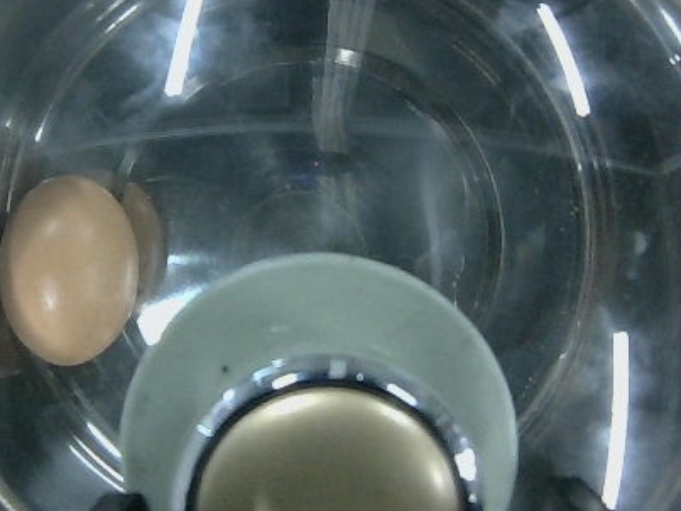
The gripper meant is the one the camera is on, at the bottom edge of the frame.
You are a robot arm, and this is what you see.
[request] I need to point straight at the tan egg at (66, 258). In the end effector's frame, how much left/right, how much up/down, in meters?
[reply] left 0.073 meters, then up 0.039 meters
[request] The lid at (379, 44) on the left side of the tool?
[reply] nope
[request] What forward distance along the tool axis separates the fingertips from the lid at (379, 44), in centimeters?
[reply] about 10.5 centimeters
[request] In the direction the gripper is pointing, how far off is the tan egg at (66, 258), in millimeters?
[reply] about 75 millimeters
